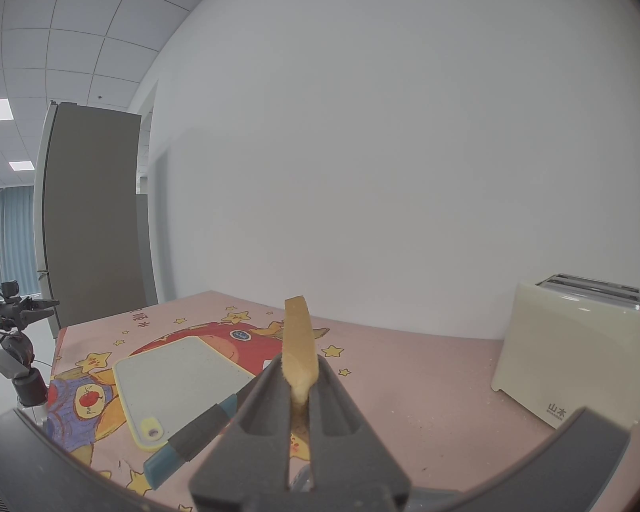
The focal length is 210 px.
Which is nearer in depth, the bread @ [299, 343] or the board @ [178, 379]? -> the bread
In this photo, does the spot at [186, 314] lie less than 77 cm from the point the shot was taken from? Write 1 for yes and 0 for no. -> 1
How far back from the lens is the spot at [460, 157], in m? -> 0.337 m
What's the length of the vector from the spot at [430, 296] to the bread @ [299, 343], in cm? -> 40.1 cm
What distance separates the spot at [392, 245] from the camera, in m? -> 0.428 m
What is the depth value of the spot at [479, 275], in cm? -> 34.7 cm
